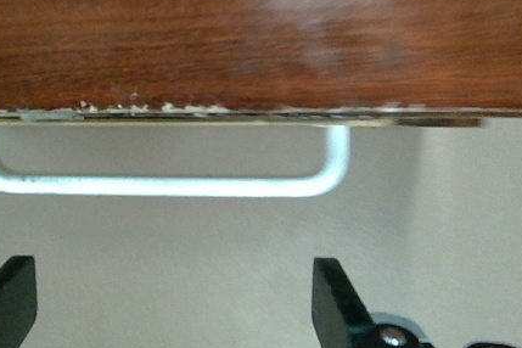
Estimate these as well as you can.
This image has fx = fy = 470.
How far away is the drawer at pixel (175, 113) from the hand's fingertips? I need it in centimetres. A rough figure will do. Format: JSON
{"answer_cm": 6}
